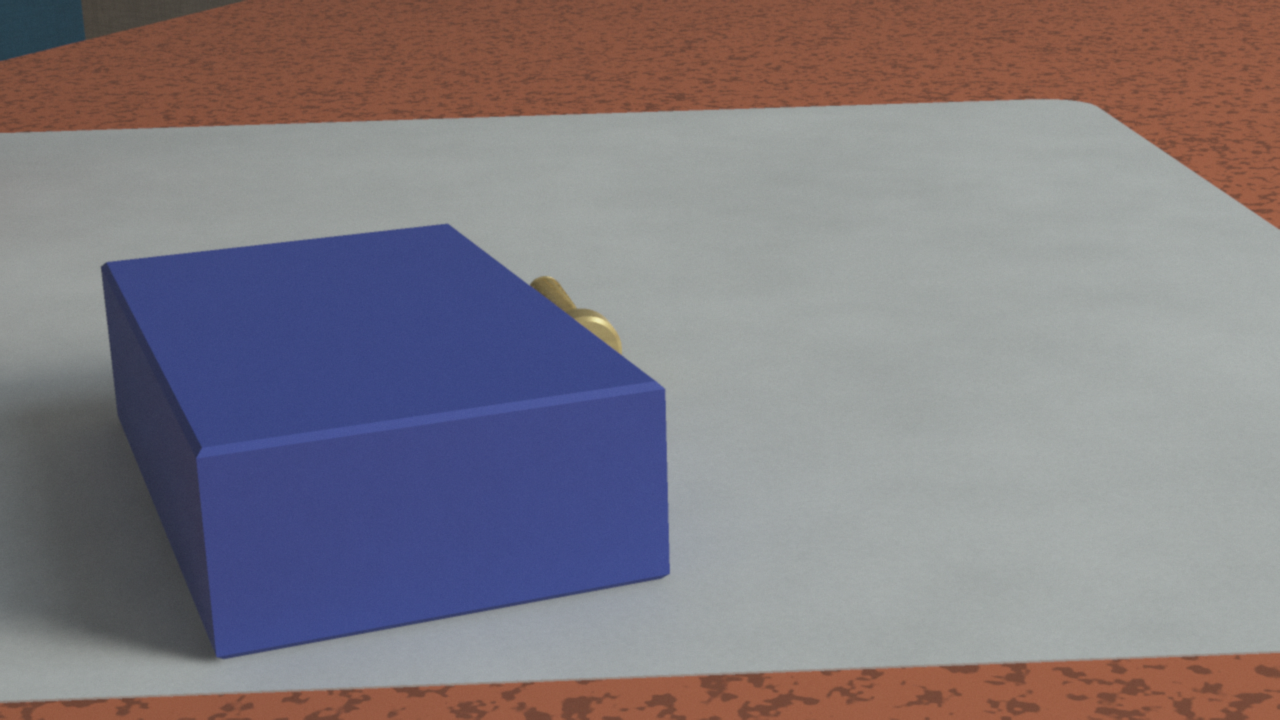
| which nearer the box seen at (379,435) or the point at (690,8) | the box seen at (379,435) |
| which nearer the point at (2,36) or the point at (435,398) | the point at (435,398) |
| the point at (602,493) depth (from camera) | 22cm |
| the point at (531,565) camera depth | 22cm |
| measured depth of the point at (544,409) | 21cm |
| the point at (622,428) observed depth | 22cm |
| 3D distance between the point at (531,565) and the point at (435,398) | 2cm |
